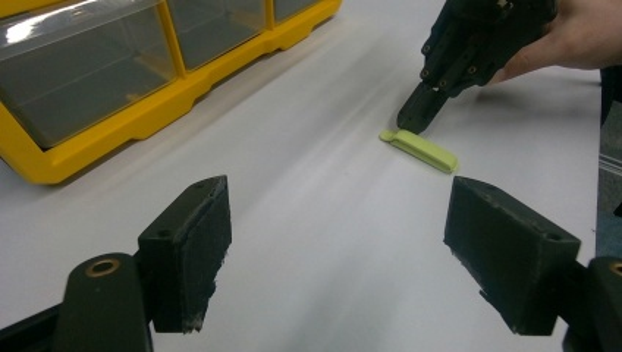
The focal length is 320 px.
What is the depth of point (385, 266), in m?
0.202
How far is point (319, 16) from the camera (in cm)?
39.4
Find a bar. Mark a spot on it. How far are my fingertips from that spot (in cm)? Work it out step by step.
Where the fingertips would meet: at (338, 197), depth ≈ 11.4 cm
Bar: at (420, 150), depth ≈ 25.7 cm
Forward = object depth - fingertip depth = 25.7 - 11.4 = 14.3 cm
Right of the fingertips ≈ 7.8 cm
Down from the fingertips ≈ -2.8 cm
Straight-line distance = √(forward² + right² + down²) = √(14.3² + 7.8² + (-2.8)²) = 16.5 cm
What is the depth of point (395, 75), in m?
0.346
